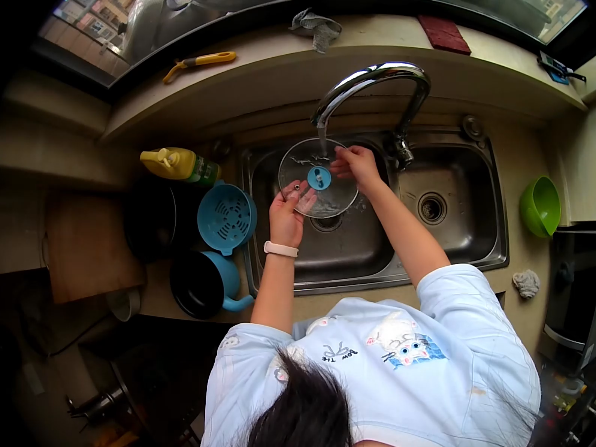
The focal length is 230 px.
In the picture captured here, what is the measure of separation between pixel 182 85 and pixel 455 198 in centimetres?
85.3

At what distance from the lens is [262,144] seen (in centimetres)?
63.5

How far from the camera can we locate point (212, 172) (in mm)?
577

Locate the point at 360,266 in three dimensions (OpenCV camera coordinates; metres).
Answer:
(0.197, 0.136, 0.698)

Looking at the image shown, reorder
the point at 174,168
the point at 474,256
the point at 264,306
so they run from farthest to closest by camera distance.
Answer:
the point at 474,256, the point at 174,168, the point at 264,306

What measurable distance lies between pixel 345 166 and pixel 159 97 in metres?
0.441

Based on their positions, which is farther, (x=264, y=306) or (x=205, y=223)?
(x=205, y=223)

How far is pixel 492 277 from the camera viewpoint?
0.481 m

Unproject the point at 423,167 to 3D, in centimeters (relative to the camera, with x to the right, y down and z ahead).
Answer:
(44.0, -20.9, 71.3)

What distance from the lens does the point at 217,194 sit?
0.641m

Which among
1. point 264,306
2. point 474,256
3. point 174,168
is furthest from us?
point 474,256

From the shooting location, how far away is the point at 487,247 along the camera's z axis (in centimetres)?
51.9

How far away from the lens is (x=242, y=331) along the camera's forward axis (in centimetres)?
34.6

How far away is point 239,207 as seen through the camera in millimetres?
625

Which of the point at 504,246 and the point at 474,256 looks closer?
the point at 504,246

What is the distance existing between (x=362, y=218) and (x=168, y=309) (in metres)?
0.748

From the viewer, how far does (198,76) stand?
347mm

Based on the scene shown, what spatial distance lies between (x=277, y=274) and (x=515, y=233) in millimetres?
692

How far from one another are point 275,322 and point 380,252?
1.462 feet

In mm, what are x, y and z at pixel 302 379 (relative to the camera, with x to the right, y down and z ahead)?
(1, 160, 197)

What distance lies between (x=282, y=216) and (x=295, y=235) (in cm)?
4.3

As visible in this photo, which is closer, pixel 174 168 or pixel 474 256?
pixel 174 168

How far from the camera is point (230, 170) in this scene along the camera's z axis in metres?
0.641
